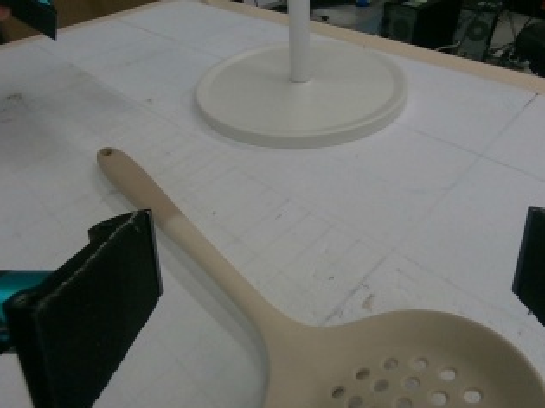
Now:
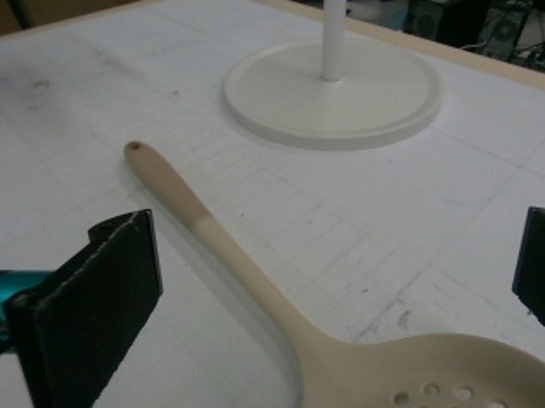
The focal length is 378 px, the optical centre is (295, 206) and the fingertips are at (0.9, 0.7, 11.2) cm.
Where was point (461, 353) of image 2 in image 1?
[420, 327]
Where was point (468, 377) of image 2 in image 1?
[425, 349]
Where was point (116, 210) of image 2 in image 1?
[91, 214]
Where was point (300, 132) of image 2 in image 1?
[269, 132]
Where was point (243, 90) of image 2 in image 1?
[214, 95]
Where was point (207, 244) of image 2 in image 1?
[179, 242]
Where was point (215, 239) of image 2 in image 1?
[187, 237]
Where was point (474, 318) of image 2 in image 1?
[435, 298]
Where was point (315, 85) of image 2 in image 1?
[285, 87]
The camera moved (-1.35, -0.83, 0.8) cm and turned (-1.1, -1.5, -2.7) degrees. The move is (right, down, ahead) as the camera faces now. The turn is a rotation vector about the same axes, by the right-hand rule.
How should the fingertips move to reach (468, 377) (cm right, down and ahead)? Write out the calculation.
Same point in image 1: (425, 349)
Lens distortion: small
Corrected for the turn = (425, 349) rotated by (1.1, 1.5, 2.7) degrees = (428, 348)
Disparity in x = 428 − 468 = -40 px
Pixels from centre = 428 − 295 = 133 px
Depth = (focal length × move right − pixels from centre × move ahead) / disparity = (378 × (-1.35) − 133 × 0.8) / (-40) = (-510.3 − 106.4) / (-40) = -616.7 / (-40) = 15.4 cm
Right of the camera = (x − centre x) × depth / focal length = (468 − 295) × 15.4 / 378 = 7.0 cm
Down from the camera = (y − centre y) × depth / focal length = (377 − 206) × 15.4 / 378 = 7.0 cm
Offset = (right, down, depth) − fingertips = (7.0, 7.0, 15.4) − (0.9, 0.7, 11.2) = (6.1, 6.3, 4.2) cm
Between the fingers? no
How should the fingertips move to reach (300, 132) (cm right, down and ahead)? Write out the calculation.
Same point in image 1: (269, 132)
Lens distortion: small
Corrected for the turn = (269, 132) rotated by (1.1, 1.5, 2.7) degrees = (283, 124)
Disparity in x = 283 − 300 = -17 px
Pixels from centre = 283 − 295 = -12 px
Depth = (focal length × move right − pixels from centre × move ahead) / disparity = (378 × (-1.35) − (-12) × 0.8) / (-17) = (-510.3 − (-9.6)) / (-17) = -500.7 / (-17) = 29.5 cm
Right of the camera = (x − centre x) × depth / focal length = (300 − 295) × 29.5 / 378 = 0.4 cm
Down from the camera = (y − centre y) × depth / focal length = (132 − 206) × 29.5 / 378 = -5.8 cm
Offset = (right, down, depth) − fingertips = (0.4, -5.8, 29.5) − (0.9, 0.7, 11.2) = (-0.5, -6.5, 18.3) cm
Between the fingers? no
